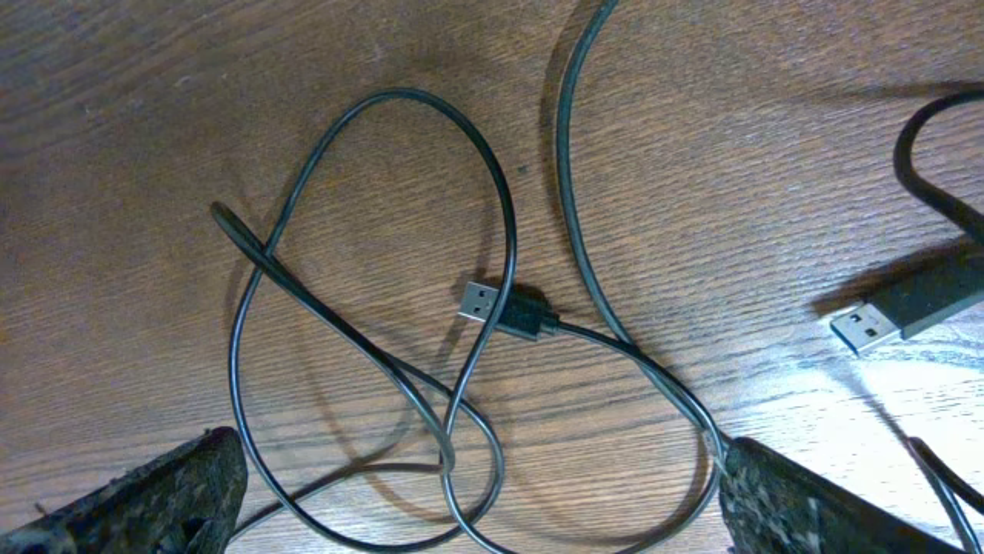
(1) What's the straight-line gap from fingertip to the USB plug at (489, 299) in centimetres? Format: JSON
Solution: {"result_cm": 8.5}
